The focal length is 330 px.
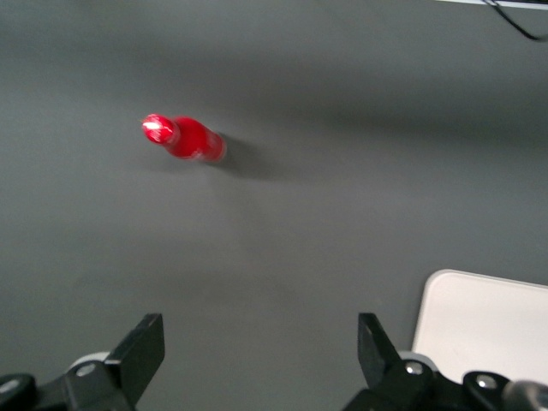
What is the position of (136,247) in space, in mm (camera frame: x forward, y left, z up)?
(523, 225, -67)

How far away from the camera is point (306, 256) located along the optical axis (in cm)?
51.4

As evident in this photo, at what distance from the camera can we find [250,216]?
1.684 ft

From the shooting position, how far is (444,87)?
0.490 meters

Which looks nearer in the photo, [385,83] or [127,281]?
[385,83]

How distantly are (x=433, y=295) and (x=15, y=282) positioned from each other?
0.672 metres

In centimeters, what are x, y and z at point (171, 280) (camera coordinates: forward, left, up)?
(52.4, 16.9, -11.9)

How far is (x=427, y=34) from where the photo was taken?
0.487 m

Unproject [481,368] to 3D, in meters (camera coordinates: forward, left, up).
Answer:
(0.513, -0.320, -0.256)

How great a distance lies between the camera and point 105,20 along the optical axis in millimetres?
502

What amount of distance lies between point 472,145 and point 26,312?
75.8 cm

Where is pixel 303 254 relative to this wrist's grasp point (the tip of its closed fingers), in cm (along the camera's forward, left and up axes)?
(35.9, -5.0, -2.2)

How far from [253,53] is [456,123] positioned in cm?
32.4

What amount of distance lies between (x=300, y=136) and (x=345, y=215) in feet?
0.454

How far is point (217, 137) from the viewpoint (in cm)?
48.4

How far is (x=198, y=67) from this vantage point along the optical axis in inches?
19.77

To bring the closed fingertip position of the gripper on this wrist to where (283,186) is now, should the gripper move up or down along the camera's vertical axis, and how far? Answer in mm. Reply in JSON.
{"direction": "up", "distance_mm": 84}

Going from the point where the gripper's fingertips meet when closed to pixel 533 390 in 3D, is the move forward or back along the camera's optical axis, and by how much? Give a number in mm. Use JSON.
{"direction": "back", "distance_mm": 47}

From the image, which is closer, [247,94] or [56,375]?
[247,94]

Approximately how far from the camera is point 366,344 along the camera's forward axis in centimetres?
11.7

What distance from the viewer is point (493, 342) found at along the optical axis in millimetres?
510

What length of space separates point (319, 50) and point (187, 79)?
20.6 cm

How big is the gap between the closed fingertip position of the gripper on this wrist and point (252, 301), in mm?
380

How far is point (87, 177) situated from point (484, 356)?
0.685m

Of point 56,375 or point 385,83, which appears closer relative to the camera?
point 385,83
